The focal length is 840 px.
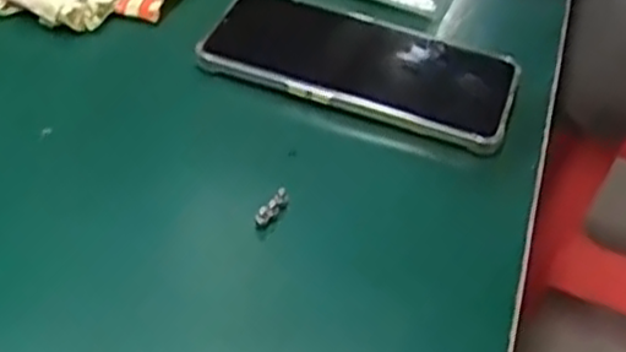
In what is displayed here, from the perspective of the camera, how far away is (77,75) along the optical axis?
474 millimetres

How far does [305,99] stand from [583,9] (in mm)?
678

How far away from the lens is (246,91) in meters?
0.450

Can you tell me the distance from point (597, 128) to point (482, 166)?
68.7 centimetres

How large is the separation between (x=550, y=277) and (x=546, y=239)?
0.066 meters

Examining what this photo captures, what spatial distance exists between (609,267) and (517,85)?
2.713 ft

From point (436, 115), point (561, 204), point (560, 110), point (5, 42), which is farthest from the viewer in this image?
point (561, 204)

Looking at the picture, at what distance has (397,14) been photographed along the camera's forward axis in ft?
1.707

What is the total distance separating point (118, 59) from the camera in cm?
46.7

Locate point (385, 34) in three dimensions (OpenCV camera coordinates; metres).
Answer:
(0.042, -0.081, 0.487)

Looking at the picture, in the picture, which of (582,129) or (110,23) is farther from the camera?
(582,129)

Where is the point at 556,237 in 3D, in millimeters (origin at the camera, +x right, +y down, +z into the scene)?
(347, 87, 1195)

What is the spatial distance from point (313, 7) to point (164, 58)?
0.098 meters

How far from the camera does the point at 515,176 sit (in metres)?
0.433

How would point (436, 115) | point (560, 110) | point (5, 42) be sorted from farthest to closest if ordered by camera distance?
point (560, 110), point (5, 42), point (436, 115)

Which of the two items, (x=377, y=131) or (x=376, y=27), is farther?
(x=376, y=27)

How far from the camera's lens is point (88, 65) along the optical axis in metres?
0.472

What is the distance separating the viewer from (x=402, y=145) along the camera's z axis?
438 millimetres

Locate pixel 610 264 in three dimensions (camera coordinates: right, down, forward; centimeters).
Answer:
(42.6, 12.6, 120.1)

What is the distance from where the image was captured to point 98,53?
0.471m

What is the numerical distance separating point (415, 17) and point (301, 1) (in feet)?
0.233

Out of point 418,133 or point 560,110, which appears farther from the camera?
point 560,110

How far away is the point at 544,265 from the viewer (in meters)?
1.223
